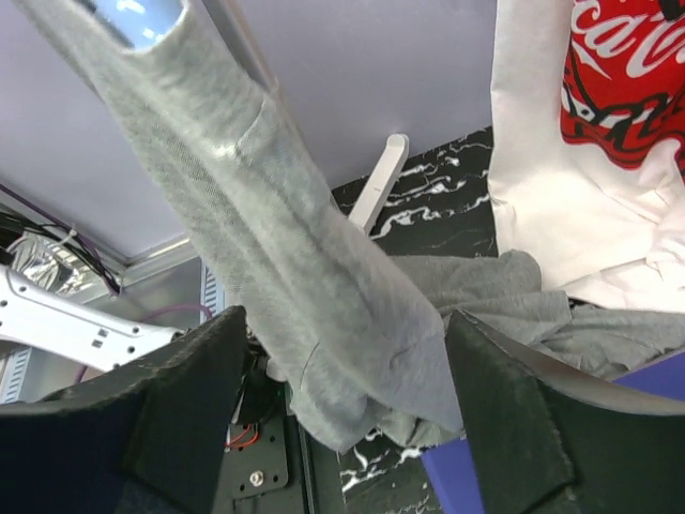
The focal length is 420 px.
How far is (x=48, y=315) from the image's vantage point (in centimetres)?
36.8

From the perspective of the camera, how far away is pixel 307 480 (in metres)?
0.429

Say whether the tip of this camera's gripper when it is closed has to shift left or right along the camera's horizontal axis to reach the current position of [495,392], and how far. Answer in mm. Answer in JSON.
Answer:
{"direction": "right", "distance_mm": 37}

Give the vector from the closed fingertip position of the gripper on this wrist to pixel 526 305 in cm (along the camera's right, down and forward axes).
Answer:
(17.0, 2.2, 24.2)

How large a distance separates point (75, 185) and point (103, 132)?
10.7 centimetres

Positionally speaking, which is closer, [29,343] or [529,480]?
[529,480]

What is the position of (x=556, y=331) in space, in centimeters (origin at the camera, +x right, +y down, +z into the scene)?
(19.6, 6.5, 39.0)

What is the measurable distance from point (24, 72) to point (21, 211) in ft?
0.677

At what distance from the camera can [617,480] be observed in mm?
57

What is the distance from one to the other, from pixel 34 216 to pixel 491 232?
0.619 metres

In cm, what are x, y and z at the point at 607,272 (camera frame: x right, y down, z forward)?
(26.4, 1.1, 42.1)

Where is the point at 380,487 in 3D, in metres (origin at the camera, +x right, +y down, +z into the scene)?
(0.033, 0.219, 0.404)

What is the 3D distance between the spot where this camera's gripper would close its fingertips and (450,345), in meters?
0.039

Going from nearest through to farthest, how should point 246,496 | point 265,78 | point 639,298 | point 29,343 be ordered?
1. point 265,78
2. point 29,343
3. point 639,298
4. point 246,496

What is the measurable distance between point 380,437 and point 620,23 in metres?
0.394

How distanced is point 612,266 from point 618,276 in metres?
0.012

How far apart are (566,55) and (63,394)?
1.290ft

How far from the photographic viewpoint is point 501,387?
94 millimetres

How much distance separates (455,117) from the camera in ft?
1.905

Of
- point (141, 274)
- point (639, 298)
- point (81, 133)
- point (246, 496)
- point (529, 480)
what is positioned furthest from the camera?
point (141, 274)

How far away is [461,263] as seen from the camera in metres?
0.468

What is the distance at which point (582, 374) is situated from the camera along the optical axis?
87mm

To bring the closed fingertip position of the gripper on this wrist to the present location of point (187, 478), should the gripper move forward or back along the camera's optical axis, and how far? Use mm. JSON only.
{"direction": "back", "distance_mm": 52}

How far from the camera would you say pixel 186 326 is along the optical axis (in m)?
0.596

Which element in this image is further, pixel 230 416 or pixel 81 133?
pixel 81 133

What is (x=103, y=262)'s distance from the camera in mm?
675

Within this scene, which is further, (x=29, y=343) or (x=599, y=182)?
(x=599, y=182)
